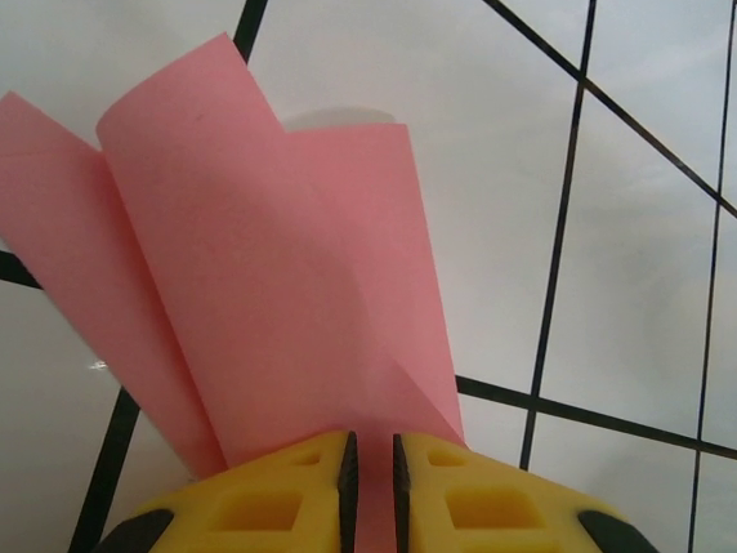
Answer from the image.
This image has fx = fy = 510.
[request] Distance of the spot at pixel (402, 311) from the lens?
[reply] 11.4 centimetres.
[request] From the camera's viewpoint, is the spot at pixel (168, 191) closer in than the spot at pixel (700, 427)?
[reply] Yes.
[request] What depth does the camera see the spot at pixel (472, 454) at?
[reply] 8.0 centimetres.
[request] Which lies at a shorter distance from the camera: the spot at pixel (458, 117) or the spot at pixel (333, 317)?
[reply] The spot at pixel (333, 317).
